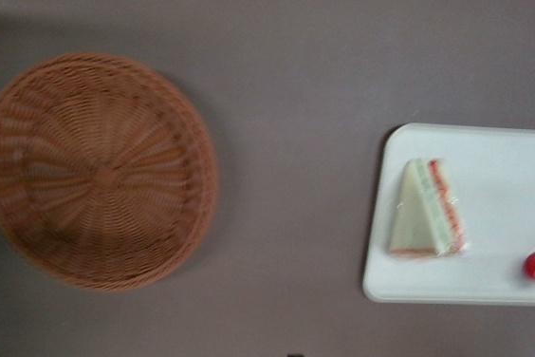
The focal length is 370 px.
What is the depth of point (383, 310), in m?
0.590
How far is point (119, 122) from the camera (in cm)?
47.7
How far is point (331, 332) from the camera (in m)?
0.596
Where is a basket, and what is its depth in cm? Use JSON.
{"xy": [95, 154], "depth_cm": 48.9}
